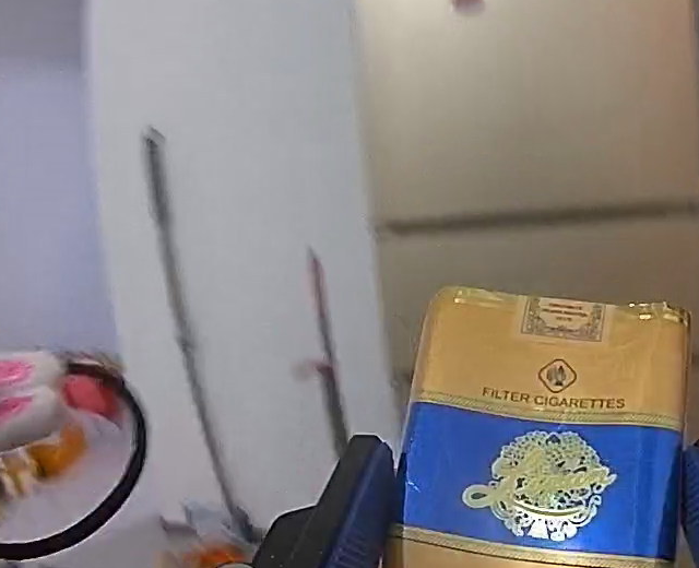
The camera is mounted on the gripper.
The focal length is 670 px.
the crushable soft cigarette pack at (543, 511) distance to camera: 4 inches
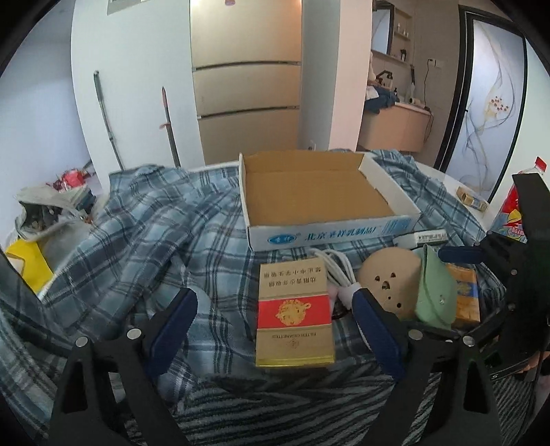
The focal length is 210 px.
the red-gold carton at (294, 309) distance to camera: 6 inches
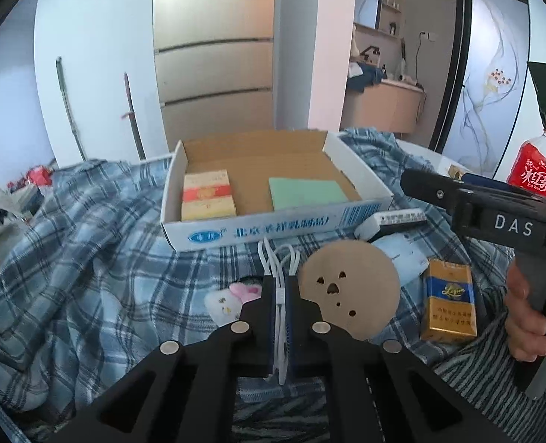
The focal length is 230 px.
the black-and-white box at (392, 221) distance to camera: 8 inches
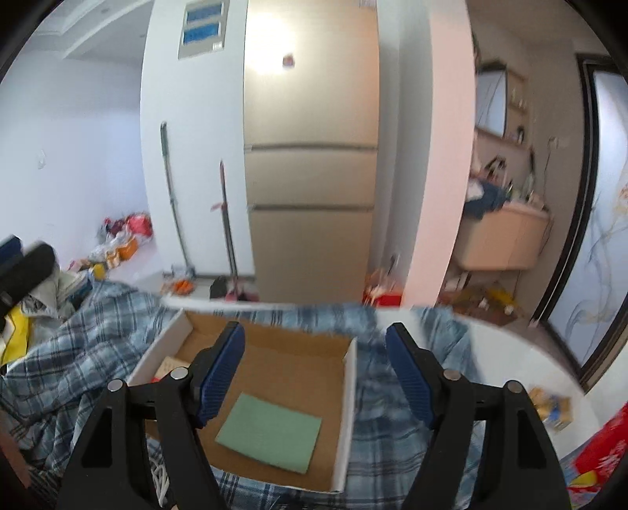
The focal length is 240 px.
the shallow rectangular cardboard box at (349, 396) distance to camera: 8 inches
